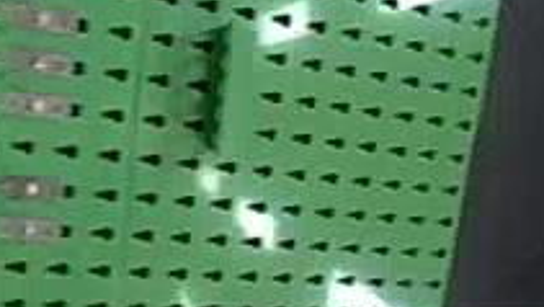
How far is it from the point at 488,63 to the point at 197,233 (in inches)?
21.43

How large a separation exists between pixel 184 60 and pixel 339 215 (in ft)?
0.985

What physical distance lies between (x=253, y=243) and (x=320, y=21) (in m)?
0.315

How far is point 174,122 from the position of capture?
2.354 ft

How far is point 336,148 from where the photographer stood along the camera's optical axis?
780 millimetres

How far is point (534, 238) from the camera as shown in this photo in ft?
3.221

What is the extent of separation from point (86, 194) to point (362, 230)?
38.3 centimetres

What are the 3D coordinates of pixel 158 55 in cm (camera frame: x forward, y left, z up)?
(70.4, 14.0, 12.0)

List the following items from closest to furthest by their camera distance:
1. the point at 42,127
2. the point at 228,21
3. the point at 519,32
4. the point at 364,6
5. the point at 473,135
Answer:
the point at 42,127
the point at 228,21
the point at 364,6
the point at 473,135
the point at 519,32

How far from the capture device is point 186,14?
70.8 cm

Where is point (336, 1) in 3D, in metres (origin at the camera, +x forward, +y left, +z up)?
(0.757, -0.086, 0.201)

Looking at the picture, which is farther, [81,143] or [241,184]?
[241,184]

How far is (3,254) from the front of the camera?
26.70 inches

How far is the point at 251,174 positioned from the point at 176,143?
0.107 metres

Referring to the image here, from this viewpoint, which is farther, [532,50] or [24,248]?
[532,50]

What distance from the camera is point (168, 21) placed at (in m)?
0.703

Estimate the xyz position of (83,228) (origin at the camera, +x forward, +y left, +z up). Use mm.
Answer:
(700, 236, -95)

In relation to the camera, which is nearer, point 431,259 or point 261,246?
point 261,246

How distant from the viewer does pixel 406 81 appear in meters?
0.809

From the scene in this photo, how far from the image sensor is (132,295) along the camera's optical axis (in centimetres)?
72.6

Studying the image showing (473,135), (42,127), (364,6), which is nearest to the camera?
(42,127)

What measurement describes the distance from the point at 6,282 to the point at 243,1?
0.459 m

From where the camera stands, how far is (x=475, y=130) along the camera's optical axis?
0.837 metres
